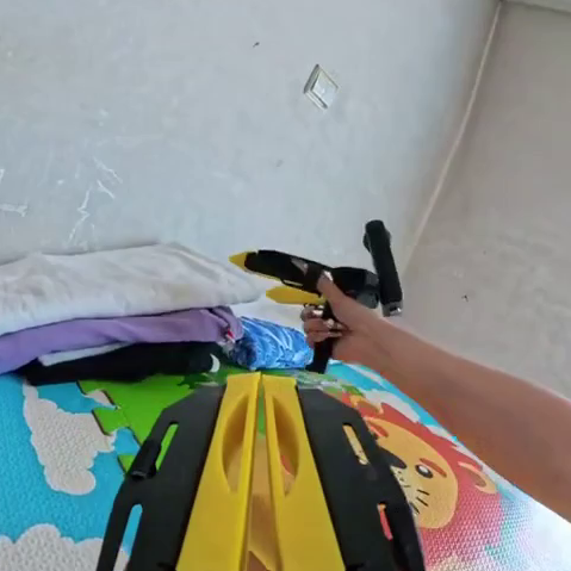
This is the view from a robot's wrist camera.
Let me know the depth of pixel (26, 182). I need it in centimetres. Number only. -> 60.1
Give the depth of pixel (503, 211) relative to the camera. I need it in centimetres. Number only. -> 172.6
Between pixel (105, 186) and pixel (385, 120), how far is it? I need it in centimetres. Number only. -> 119.8
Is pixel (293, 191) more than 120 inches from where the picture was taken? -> No
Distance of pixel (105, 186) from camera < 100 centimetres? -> Yes
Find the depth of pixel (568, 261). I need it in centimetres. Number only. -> 144.0
